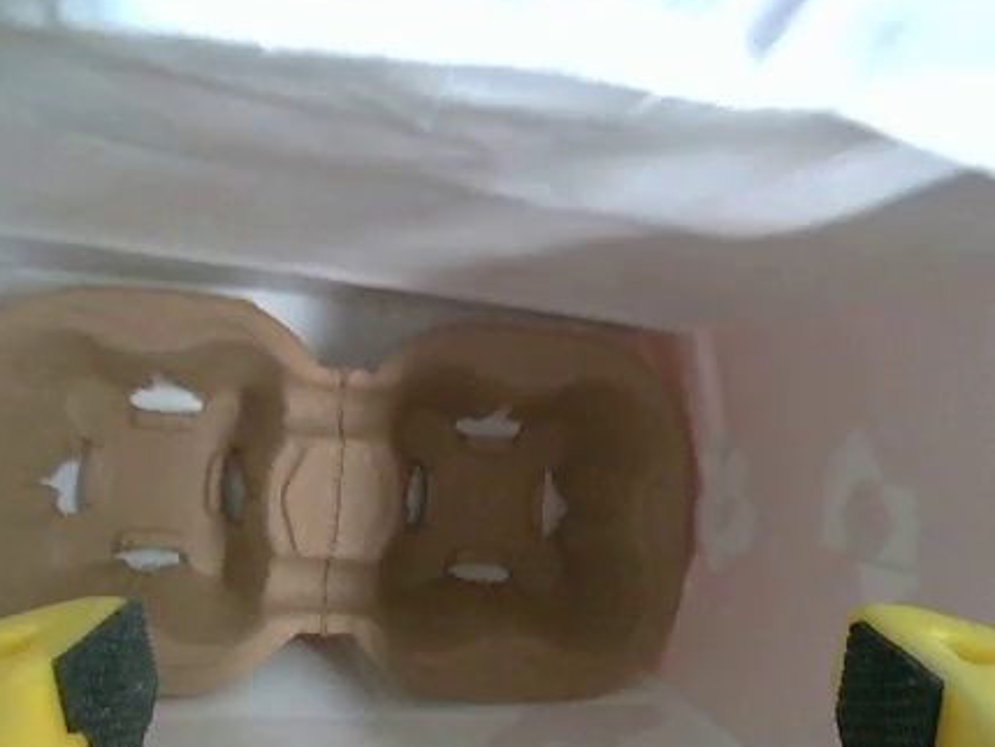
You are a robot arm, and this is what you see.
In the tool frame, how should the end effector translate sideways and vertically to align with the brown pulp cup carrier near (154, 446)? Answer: left 95 mm / down 76 mm
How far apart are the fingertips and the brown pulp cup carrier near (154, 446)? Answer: 187 mm
